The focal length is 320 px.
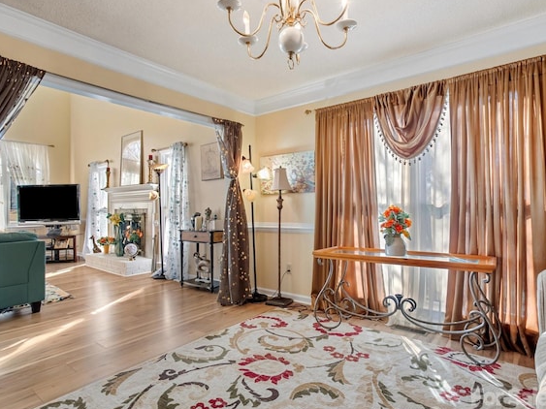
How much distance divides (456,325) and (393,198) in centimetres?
129

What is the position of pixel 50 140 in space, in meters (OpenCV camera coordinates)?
(-5.47, -1.58, 7.83)

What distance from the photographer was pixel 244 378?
217 cm

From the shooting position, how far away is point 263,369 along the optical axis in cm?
230

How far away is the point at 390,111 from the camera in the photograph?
11.0 feet

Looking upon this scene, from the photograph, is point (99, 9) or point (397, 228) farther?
point (397, 228)

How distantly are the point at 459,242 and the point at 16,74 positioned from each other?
149 inches

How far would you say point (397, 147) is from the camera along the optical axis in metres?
3.28

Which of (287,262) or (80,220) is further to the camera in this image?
(80,220)

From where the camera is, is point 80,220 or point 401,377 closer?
point 401,377

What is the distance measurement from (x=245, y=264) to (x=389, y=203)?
1884mm

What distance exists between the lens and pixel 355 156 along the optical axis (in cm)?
360

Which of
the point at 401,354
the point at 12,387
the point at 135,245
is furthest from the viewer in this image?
the point at 135,245

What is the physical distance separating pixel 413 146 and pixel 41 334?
3.97 meters

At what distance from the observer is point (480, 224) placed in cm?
285

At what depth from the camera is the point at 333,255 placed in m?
3.05

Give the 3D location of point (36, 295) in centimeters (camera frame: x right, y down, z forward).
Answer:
(-269, 103, 356)

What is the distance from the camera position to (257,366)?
2340 millimetres

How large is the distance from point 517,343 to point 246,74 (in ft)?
11.6

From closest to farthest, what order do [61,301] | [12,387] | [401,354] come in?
[12,387] → [401,354] → [61,301]

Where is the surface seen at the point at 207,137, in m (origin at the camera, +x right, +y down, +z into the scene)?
(-1.04, -1.05, 5.09)

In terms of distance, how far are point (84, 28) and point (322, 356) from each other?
3244mm

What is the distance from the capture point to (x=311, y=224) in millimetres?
4012
